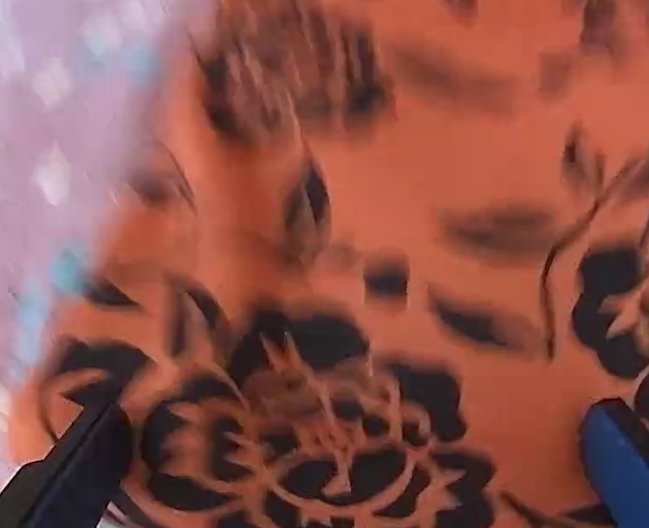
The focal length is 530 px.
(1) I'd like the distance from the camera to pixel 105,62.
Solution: Approximately 25.8 cm.
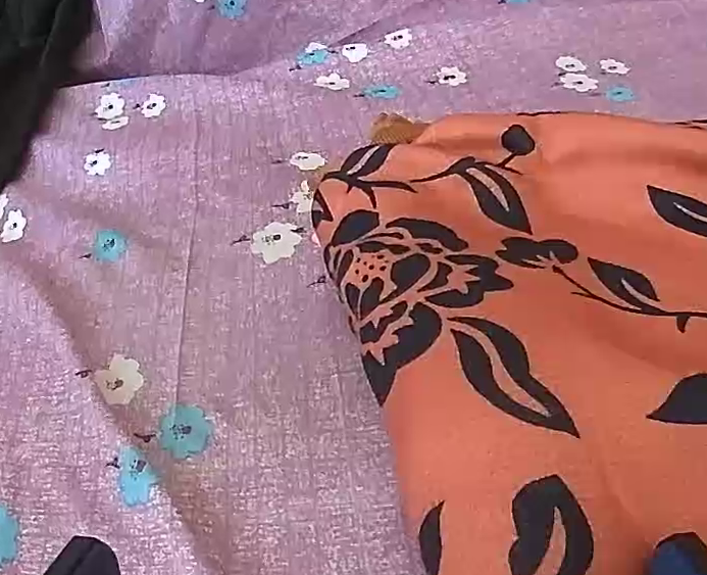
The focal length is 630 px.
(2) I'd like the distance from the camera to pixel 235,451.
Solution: Approximately 18.8 cm.
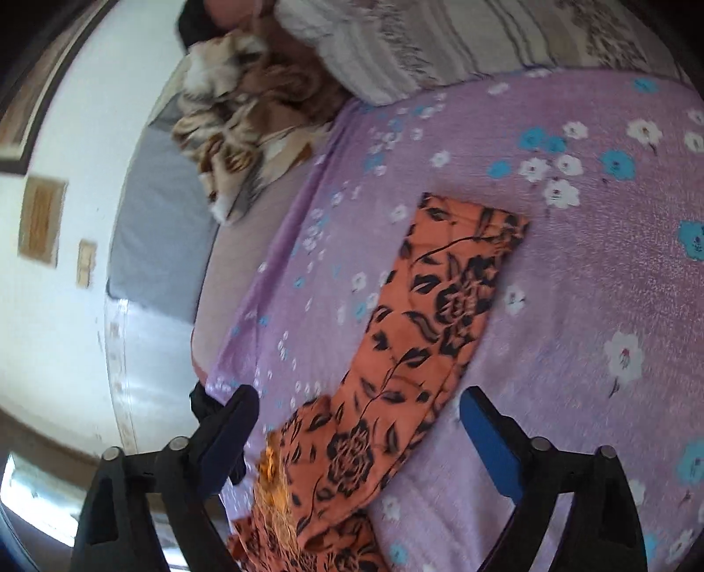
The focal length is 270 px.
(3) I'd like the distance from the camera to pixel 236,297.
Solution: Approximately 56.2 cm.
